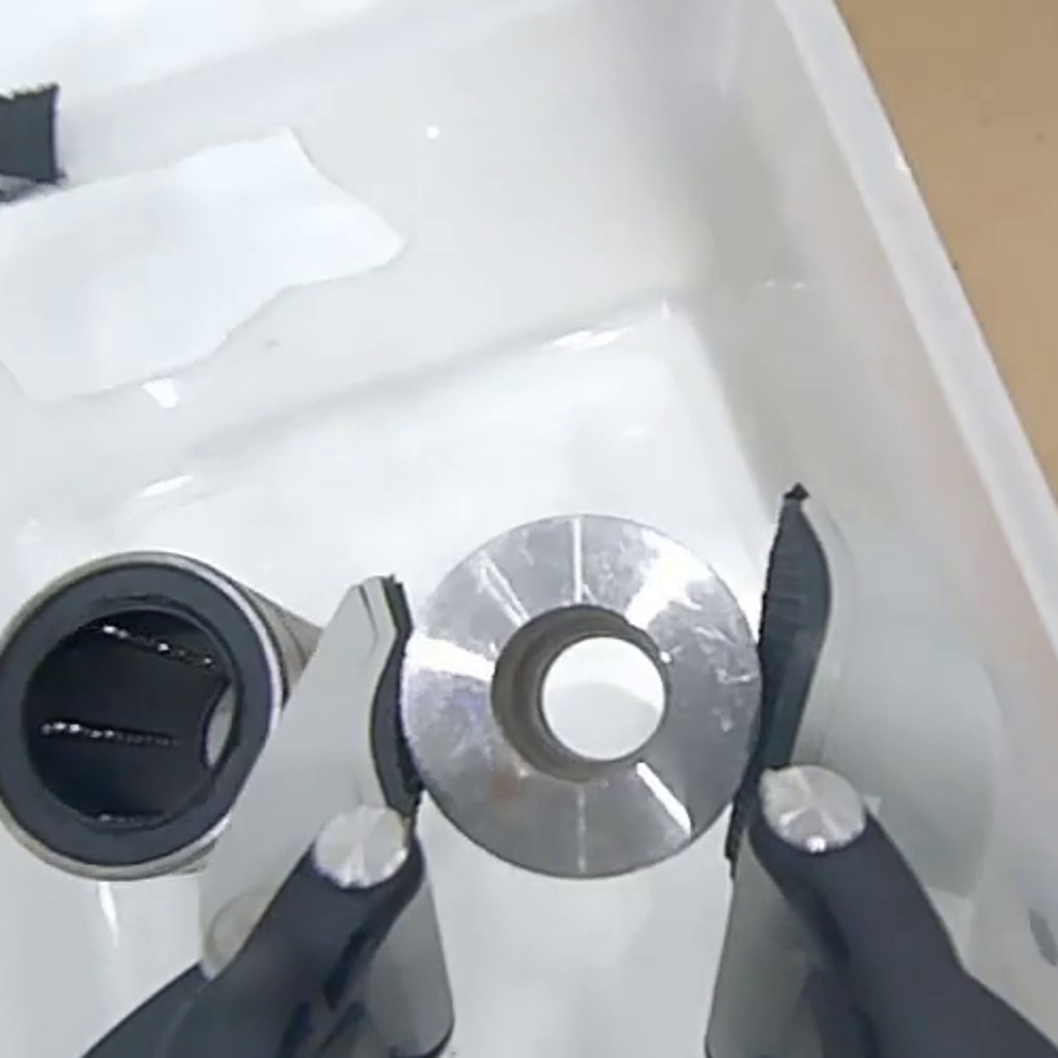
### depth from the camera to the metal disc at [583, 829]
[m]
about 0.106 meters

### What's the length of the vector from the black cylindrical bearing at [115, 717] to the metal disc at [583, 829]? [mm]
about 116 millimeters

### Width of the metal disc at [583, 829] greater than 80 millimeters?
nope

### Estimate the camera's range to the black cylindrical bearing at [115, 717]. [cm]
about 18.2 centimeters

